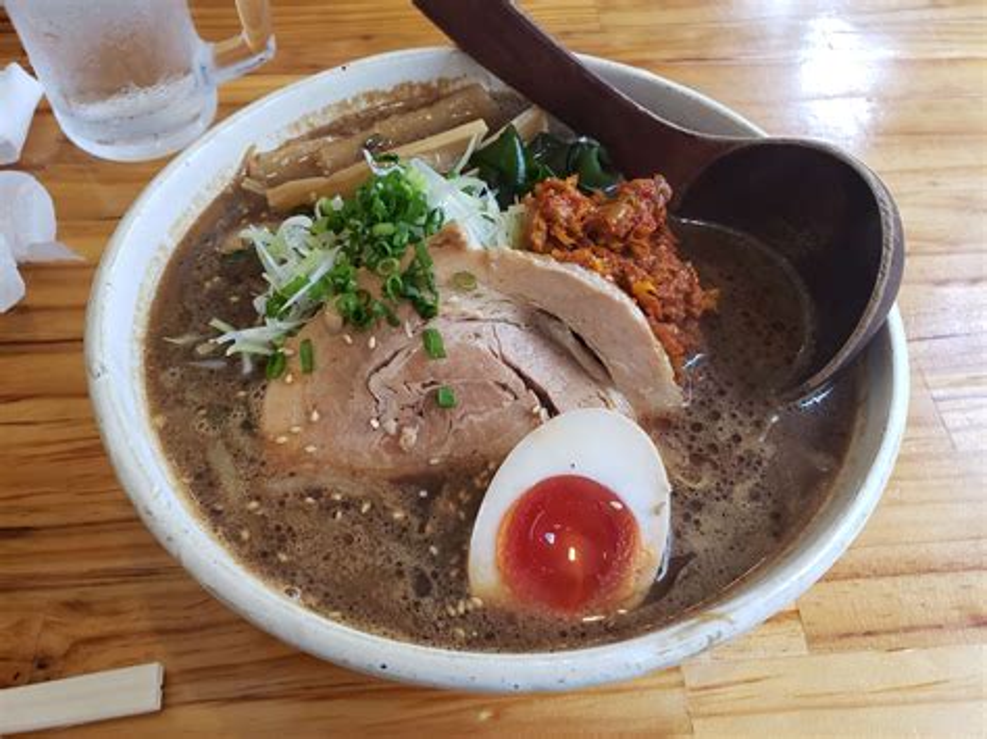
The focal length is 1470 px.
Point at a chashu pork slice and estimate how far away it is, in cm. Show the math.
Location: (477, 369)
Opposite edges: (265, 427), (644, 323)
Size in the image = √((644 − 265)² + (427 − 323)²) = 393 px
Actual size ≈ 10.2 cm
Depth = focal length × actual size / size in the image = 1470 × 10.2 / 393 = 38.2 cm
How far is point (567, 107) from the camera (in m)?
0.441
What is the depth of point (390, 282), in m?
0.376
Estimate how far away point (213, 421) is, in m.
0.386
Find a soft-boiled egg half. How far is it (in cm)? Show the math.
Location: (573, 519)
Opposite edges: (507, 606), (642, 429)
Size in the image = √((642 − 507)² + (606 − 429)²) = 223 px
Actual size ≈ 5.4 cm
Depth = focal length × actual size / size in the image = 1470 × 5.4 / 223 = 35.6 cm
